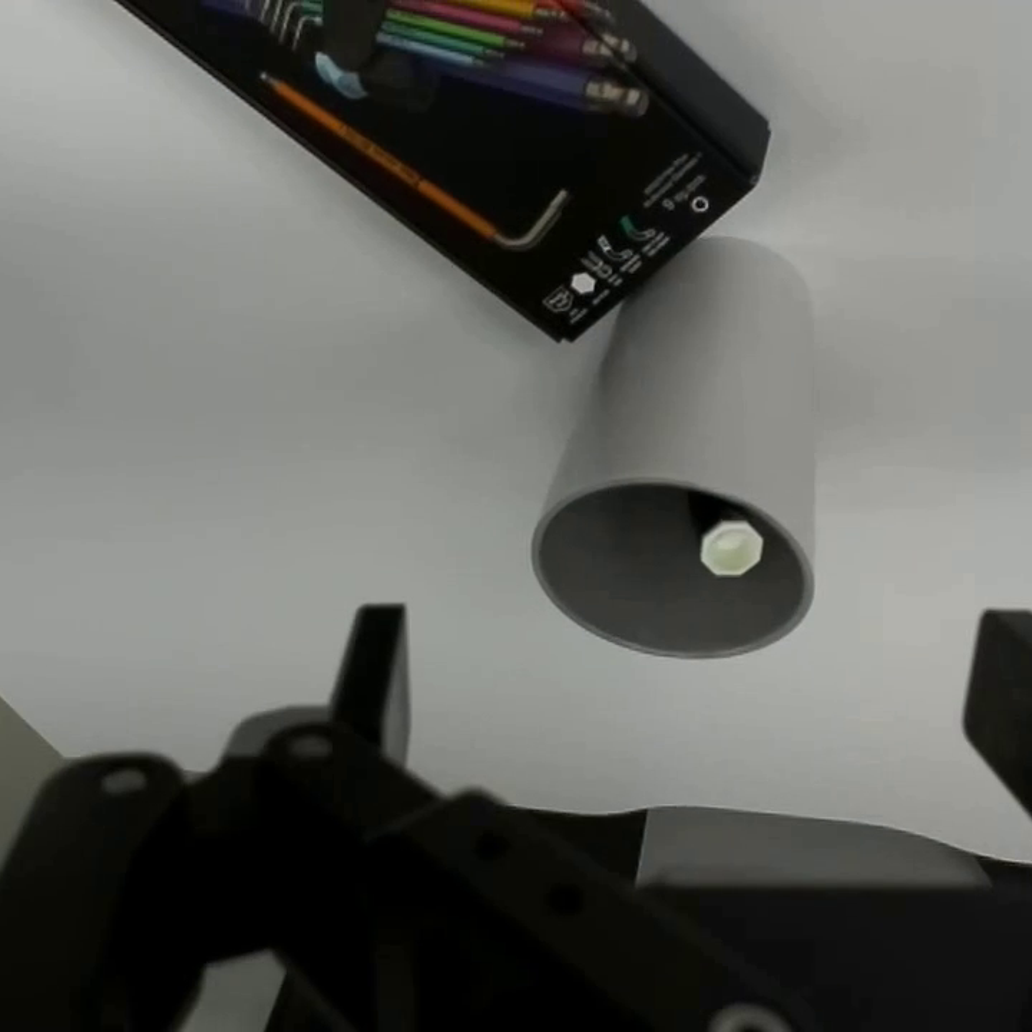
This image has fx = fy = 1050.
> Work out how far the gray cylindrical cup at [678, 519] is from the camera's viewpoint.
Around 0.346 metres
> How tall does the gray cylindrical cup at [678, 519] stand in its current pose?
Around 0.140 metres
